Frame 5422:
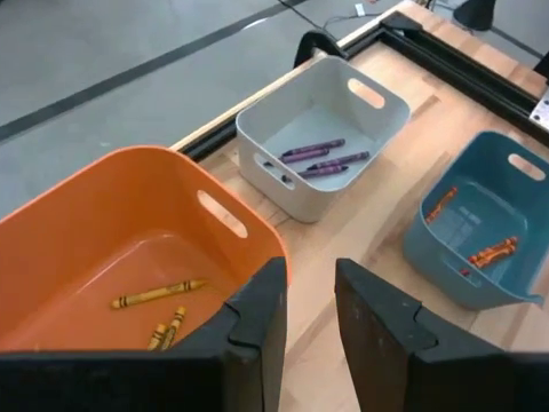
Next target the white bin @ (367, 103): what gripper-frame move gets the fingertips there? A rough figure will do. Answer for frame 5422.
11 centimetres right; 2 centimetres up; 42 centimetres forward

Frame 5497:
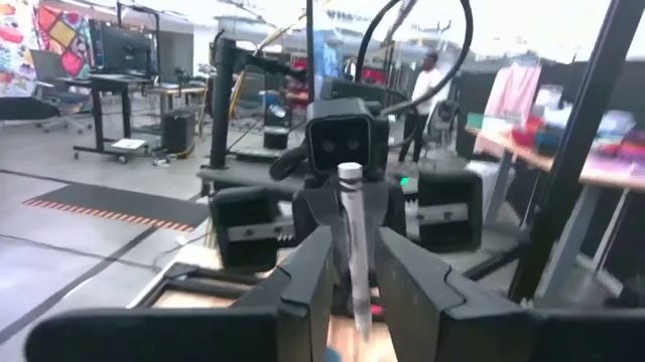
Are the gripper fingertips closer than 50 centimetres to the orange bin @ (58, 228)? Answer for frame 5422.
Yep

